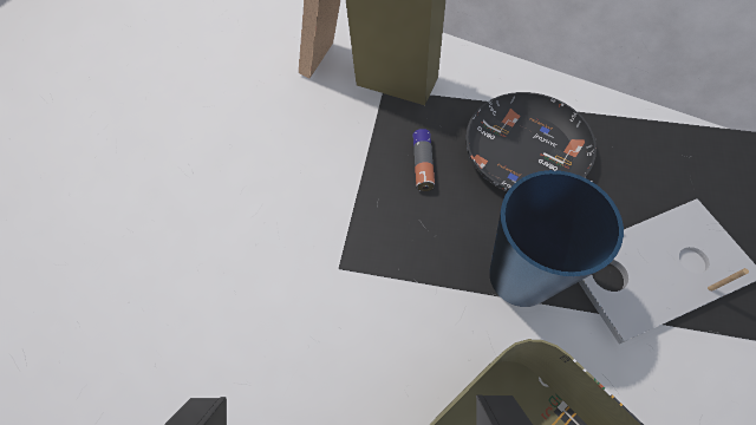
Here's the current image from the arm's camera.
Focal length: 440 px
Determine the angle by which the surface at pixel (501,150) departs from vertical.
90°
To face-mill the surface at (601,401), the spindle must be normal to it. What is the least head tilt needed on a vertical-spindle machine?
90°
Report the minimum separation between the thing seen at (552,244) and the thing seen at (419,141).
9 centimetres
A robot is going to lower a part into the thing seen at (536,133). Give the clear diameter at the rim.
12 centimetres
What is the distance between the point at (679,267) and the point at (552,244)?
12 centimetres
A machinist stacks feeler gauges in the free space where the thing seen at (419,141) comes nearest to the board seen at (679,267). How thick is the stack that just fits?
13 centimetres
